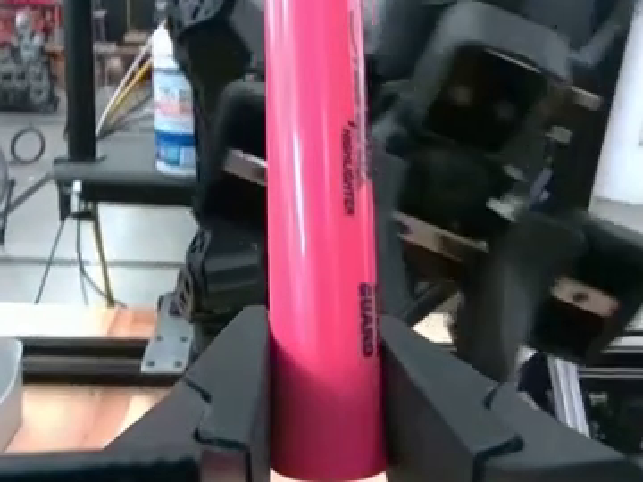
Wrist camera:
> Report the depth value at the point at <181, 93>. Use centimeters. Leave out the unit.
83.8
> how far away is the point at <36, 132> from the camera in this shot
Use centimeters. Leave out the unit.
450.9
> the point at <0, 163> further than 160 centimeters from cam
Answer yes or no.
yes
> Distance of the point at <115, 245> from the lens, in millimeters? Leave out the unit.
2935
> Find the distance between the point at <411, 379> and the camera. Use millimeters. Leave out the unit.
83
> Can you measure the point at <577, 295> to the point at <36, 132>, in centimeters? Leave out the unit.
498.5
